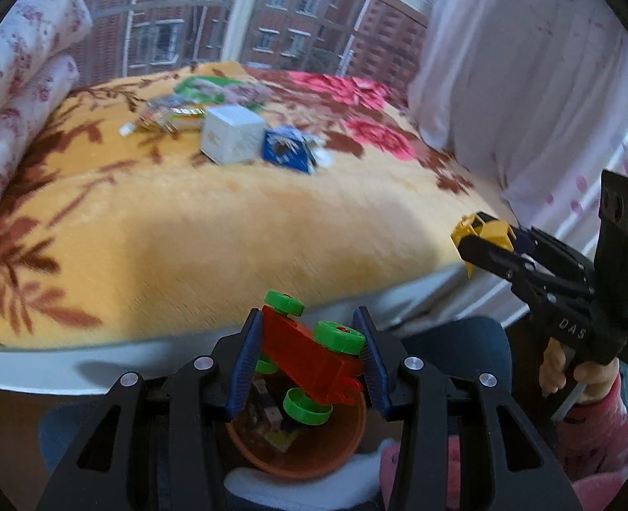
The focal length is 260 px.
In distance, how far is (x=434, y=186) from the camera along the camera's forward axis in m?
0.449

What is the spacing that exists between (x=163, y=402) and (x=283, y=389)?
1.741 feet

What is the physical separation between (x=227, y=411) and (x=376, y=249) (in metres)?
0.238

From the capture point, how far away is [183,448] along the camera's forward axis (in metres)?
0.042

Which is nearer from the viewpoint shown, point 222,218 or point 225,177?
point 222,218

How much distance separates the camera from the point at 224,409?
2.41 inches

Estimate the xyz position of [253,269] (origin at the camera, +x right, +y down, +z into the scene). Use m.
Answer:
(-0.051, 0.012, 0.214)

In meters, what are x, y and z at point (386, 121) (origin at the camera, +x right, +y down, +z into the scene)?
(0.212, -0.390, 0.660)

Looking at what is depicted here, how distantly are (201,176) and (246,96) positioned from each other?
188 millimetres

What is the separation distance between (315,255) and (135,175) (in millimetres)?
227

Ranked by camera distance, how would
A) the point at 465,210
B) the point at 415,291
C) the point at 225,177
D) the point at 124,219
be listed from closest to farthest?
the point at 124,219, the point at 225,177, the point at 465,210, the point at 415,291

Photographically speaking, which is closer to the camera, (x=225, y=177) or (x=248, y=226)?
(x=248, y=226)

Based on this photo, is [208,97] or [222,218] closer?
[222,218]

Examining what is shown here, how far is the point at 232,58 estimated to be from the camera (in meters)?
0.547

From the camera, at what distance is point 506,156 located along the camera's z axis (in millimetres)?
647

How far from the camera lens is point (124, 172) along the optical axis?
0.235 metres

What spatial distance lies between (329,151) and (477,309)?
18.85 inches

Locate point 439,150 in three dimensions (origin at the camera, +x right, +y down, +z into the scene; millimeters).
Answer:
(388, -322, 679)

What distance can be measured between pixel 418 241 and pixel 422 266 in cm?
3.3

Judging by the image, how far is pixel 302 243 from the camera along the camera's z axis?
0.793 feet

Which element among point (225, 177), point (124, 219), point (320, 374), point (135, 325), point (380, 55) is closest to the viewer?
point (320, 374)

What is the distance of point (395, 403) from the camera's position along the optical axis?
64 mm

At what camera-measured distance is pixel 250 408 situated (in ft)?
1.620
